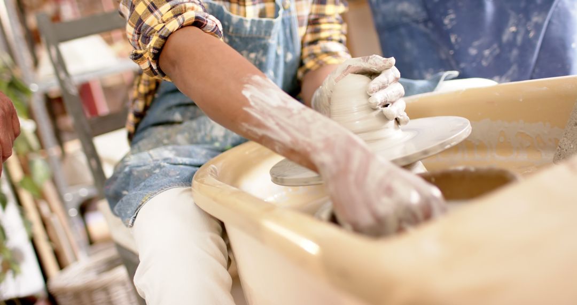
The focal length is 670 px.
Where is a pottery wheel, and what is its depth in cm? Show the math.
Pixel: (391, 147)
Edge pixels: (272, 179), (469, 125)
Size in pixels = √((469 - 272)² + (179 - 125)²) = 204 px
Physical size ≈ 29.0 cm
Depth = focal length · physical size / size in pixels = 670 · 29.0 / 204 = 95.2 cm
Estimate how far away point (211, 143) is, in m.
1.30
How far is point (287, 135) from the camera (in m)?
0.77
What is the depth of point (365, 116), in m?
0.99
